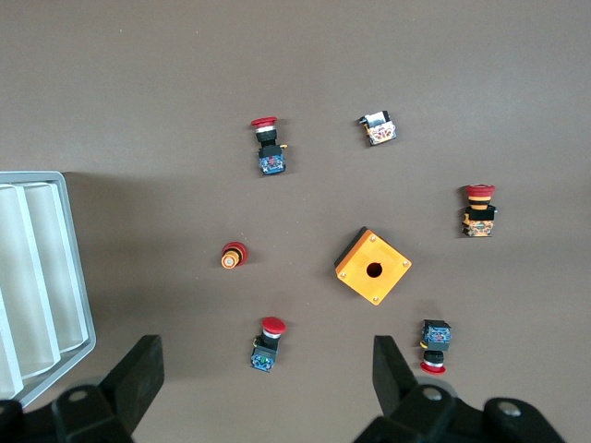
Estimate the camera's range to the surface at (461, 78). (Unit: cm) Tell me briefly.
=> Its depth is about 50.5 centimetres.
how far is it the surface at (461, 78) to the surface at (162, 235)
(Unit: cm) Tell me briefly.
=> Just about 49.6 centimetres.
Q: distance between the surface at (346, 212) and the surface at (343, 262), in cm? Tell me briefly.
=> That's roughly 7.9 centimetres.
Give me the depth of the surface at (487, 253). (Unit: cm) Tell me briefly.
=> The depth is 54.7 centimetres.
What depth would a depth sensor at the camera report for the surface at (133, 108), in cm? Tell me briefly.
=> 51.9 centimetres, roughly.
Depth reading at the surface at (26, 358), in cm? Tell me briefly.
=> Approximately 46.9 centimetres.
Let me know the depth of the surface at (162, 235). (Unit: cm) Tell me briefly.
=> 55.0 centimetres from the camera.
